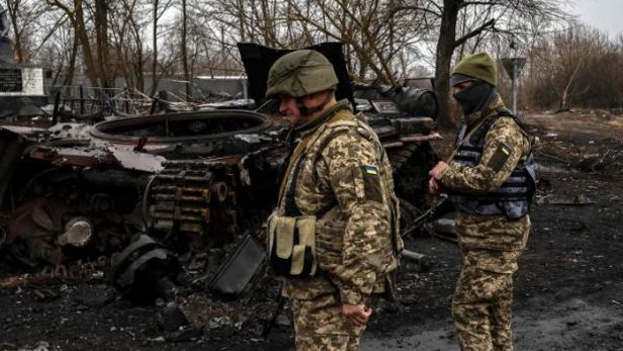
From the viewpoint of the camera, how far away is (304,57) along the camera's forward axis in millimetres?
2951

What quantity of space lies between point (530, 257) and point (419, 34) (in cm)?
1649

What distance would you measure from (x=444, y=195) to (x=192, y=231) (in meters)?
2.93

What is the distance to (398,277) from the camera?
6.74m

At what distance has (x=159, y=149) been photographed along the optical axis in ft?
23.9

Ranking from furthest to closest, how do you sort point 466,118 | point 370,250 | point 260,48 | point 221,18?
1. point 221,18
2. point 260,48
3. point 466,118
4. point 370,250

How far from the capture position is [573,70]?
40.5 metres

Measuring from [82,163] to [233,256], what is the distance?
5.99 ft

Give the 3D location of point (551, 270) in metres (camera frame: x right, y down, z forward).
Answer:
(2.31, 0.92, 7.27)

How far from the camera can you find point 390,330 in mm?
5361

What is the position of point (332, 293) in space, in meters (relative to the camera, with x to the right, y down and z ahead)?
(0.08, 0.47, 2.91)

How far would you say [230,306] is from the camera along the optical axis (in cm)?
566

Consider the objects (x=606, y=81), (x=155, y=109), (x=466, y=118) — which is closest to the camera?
(x=466, y=118)

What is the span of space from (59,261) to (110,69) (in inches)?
706

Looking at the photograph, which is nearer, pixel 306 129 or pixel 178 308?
pixel 306 129

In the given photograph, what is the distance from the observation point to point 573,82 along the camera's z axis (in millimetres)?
40465

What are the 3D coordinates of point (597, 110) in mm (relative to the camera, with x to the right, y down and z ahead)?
(12239, -2784, 32546)

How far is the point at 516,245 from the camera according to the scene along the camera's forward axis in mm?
3759

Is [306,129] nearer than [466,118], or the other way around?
[306,129]

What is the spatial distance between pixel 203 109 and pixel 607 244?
4870 mm

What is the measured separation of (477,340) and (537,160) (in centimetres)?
1262

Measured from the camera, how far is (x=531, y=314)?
19.0 feet

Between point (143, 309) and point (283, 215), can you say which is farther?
point (143, 309)
